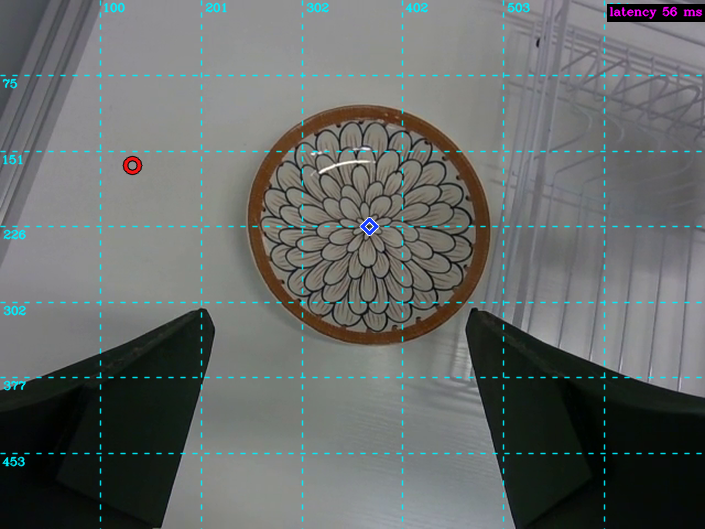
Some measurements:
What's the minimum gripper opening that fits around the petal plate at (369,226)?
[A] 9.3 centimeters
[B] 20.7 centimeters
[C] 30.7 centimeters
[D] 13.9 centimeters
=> [B]
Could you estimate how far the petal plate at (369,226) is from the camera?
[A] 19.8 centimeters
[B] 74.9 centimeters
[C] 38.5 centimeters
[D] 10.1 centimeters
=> [C]
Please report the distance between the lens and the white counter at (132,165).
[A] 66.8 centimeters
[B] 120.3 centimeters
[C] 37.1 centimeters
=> [C]
